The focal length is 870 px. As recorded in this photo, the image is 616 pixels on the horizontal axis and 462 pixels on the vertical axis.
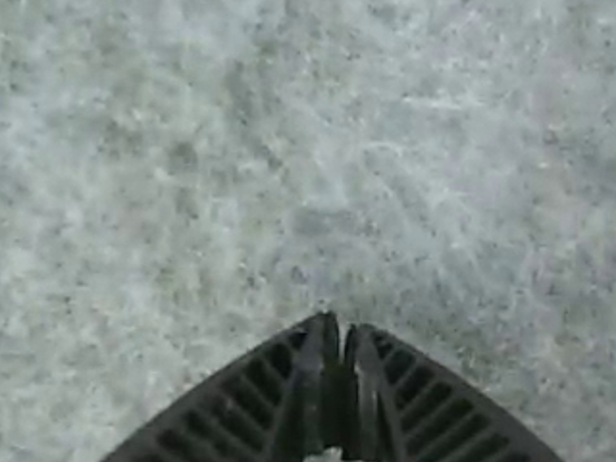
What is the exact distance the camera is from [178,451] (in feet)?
0.340

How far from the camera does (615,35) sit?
0.496 feet

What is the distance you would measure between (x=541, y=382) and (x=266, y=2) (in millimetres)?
79

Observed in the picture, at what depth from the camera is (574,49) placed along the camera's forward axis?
0.150m

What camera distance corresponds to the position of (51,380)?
0.139 meters

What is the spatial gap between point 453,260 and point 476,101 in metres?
0.028

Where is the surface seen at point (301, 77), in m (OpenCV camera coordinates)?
(-0.001, -0.026, 0.145)

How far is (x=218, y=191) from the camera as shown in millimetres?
143

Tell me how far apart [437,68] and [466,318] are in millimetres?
43

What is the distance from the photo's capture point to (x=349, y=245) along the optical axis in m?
0.144

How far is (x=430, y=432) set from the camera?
0.107 meters

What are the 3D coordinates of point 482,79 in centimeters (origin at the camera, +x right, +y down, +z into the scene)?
(3.0, -2.6, 14.8)

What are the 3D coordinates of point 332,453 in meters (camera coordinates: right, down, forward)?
(0.004, 0.036, 0.142)

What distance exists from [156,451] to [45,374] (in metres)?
0.044

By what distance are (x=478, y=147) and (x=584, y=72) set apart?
24 mm

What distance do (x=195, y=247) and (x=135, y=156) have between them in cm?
1.7

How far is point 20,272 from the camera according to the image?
13.9 cm

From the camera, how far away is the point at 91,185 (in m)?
0.141
